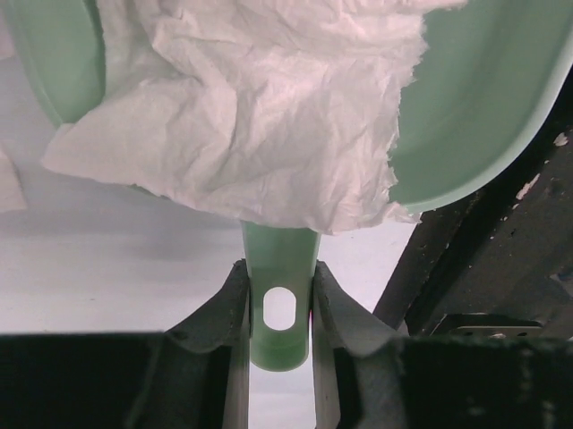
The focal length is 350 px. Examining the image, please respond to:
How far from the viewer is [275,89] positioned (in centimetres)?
10.0

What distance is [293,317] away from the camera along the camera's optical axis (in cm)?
12.6

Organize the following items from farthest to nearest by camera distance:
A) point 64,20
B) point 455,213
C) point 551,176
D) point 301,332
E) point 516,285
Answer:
point 516,285
point 455,213
point 551,176
point 301,332
point 64,20

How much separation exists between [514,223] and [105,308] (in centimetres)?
23.3

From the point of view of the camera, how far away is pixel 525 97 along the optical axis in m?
0.10

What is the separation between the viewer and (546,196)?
0.519 feet

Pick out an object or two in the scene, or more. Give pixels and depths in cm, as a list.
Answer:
- dustpan (484,108): 10.7 cm

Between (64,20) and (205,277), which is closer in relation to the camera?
(64,20)

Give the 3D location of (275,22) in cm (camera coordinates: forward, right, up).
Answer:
(9.5, -0.3, 5.5)

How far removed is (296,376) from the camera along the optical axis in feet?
0.97

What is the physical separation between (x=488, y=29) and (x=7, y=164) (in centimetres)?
17.9

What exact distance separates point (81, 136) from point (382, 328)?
0.304 feet

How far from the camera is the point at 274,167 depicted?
10.3 centimetres

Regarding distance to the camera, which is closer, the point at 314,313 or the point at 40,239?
the point at 314,313

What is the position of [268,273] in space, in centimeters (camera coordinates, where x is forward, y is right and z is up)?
(12.0, -0.7, -1.8)

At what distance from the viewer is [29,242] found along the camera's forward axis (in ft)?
0.55

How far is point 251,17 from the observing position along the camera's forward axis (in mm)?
95

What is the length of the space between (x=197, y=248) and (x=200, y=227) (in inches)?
0.59
